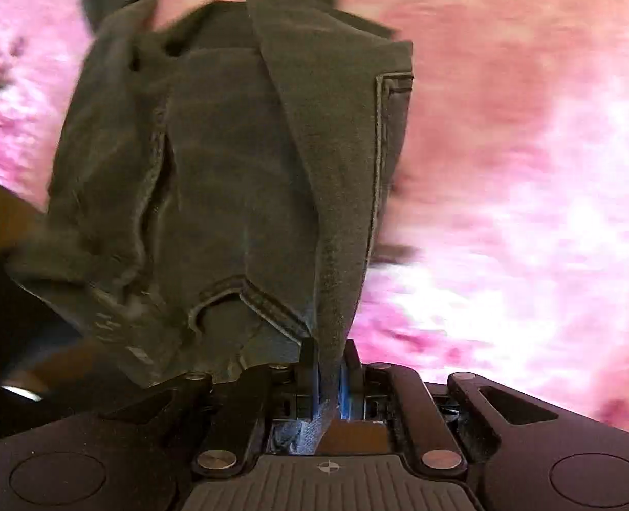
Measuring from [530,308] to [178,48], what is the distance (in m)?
0.373

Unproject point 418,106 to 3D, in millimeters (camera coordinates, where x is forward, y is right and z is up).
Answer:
(290, 85, 124)

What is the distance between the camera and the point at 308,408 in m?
0.093

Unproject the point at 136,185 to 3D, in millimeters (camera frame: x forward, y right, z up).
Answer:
(294, -151, 59)

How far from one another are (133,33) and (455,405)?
38.8 cm

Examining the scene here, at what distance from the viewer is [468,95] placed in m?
0.286

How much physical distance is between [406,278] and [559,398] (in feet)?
0.596

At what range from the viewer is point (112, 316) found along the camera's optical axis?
29.7 centimetres

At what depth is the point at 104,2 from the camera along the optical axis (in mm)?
326

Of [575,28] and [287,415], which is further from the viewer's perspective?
[575,28]

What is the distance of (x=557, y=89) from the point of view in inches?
11.22

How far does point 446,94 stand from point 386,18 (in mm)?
94

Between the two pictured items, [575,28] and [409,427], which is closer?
[409,427]

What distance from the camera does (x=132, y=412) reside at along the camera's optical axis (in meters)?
0.070

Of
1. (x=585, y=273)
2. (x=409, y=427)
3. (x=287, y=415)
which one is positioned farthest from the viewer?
(x=585, y=273)

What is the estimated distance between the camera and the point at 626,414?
256 mm

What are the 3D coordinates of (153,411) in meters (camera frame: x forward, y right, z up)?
(0.073, -0.036, -0.034)

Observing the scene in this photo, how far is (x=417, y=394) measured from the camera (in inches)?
3.20

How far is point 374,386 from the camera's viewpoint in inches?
3.84

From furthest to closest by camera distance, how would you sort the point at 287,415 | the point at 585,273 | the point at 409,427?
the point at 585,273, the point at 287,415, the point at 409,427

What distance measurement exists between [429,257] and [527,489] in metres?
0.247

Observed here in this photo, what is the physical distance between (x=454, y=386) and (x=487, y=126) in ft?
0.878

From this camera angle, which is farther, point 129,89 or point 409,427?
point 129,89
